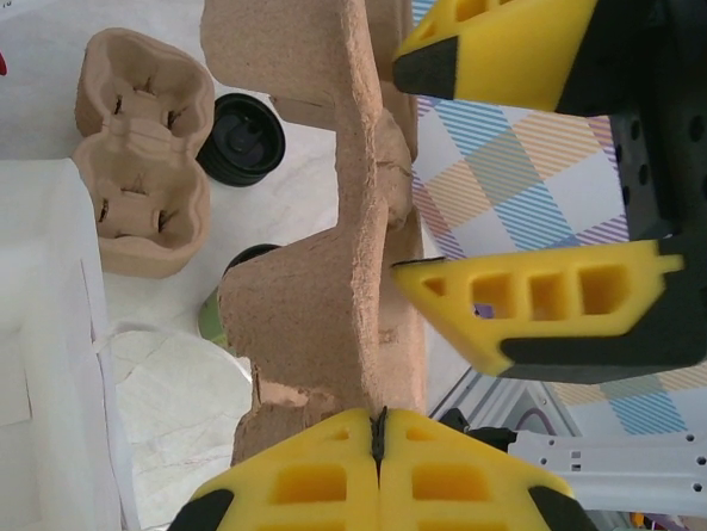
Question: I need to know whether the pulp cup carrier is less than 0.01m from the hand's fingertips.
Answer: no

